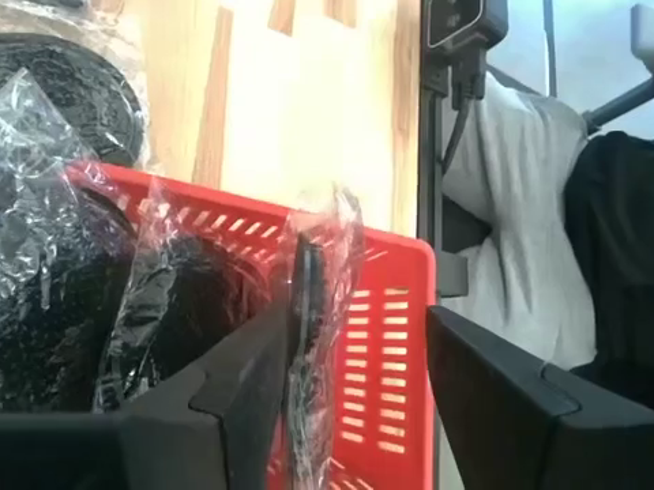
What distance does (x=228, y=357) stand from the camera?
2.93 inches

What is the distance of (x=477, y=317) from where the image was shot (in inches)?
23.92

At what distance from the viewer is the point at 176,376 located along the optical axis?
0.221 ft

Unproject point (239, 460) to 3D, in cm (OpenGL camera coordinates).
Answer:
(-1.3, -3.2, -6.4)

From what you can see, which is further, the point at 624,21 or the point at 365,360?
the point at 624,21

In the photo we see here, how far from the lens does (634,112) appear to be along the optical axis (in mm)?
848

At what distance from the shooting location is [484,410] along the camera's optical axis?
0.249ft

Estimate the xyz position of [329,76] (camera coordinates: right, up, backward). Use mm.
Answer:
(1, 101, -266)

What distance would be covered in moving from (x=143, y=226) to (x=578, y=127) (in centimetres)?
78.3

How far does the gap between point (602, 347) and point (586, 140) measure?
33.2cm

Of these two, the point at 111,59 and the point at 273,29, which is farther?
the point at 273,29

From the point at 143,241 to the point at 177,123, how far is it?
0.323ft

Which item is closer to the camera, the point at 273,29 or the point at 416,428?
the point at 416,428

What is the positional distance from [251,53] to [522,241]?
54.9cm

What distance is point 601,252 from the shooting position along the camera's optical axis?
2.087 feet

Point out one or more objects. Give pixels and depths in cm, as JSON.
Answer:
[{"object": "wrapped packet", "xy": [312, 327], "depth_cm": 10.4}, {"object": "red tray", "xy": [380, 306], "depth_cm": 21.9}]

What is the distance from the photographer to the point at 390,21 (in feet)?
0.993

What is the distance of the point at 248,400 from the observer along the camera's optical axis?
6.7cm
